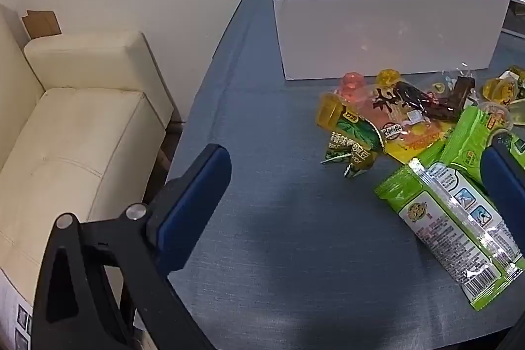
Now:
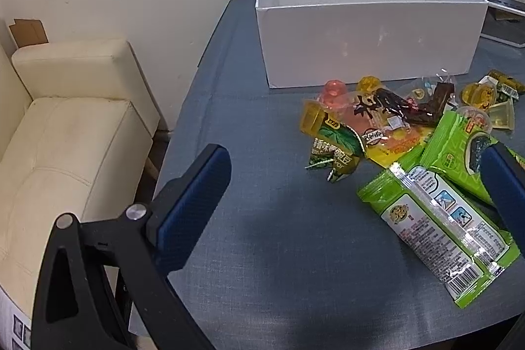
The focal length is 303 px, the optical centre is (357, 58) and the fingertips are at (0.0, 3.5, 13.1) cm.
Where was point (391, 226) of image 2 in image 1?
[408, 225]
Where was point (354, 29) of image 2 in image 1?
[373, 21]
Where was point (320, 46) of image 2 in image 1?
[339, 37]
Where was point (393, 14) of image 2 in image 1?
[414, 6]
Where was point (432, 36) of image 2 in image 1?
[452, 30]
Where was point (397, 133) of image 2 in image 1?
[417, 128]
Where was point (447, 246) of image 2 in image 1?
[466, 246]
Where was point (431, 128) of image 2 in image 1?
[452, 123]
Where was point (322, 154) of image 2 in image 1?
[339, 148]
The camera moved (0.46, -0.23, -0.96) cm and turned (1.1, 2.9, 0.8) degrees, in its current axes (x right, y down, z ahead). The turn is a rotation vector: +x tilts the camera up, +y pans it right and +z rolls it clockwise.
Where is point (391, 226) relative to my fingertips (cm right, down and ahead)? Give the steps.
Same point in image 1: (408, 225)
Lens distortion: too large to triangulate
Depth by eye ~ 23.9 cm
Right of the camera ~ 3.0 cm
Down from the camera ~ 15.0 cm
From the fingertips = (right, down, depth) - fingertips = (3.0, 15.0, 23.9) - (0.0, 3.5, 13.1) = (3.0, 11.5, 10.8) cm
Is that point where the fingertips would close? no
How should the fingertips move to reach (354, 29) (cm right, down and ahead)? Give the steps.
Same point in image 1: (373, 21)
Lens distortion: small
Corrected for the turn = (373, 21) rotated by (-1.1, -2.9, -0.8) degrees = (357, 27)
Parallax in x = 357 - 354 = 3 px, too small to triangulate
Depth by eye ~ 34.8 cm
Right of the camera = (x - centre x) * depth / focal length = (354 - 357) * 34.8 / 303 = -0.3 cm
Down from the camera = (y - centre y) * depth / focal length = (29 - 58) * 34.8 / 303 = -3.3 cm
From the fingertips = (right, down, depth) - fingertips = (-0.3, -3.3, 34.8) - (0.0, 3.5, 13.1) = (-0.3, -6.8, 21.7) cm
Is that point where the fingertips would close? no
